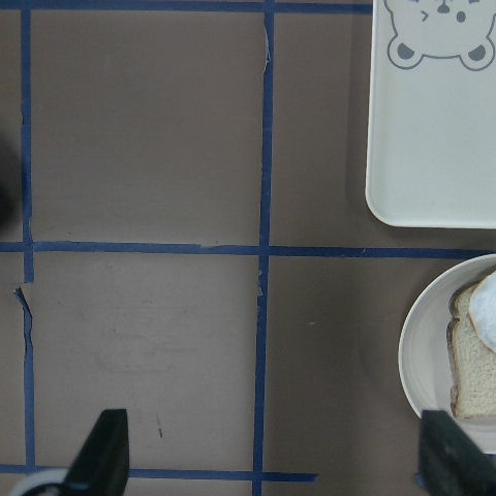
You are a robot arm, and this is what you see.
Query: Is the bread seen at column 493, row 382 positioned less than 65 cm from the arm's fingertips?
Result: Yes
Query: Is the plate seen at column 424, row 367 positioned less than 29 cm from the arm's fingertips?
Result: No
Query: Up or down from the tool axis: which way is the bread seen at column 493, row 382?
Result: Down
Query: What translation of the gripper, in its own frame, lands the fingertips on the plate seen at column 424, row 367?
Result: Right by 17.8 cm, down by 9.7 cm, forward by 31.6 cm
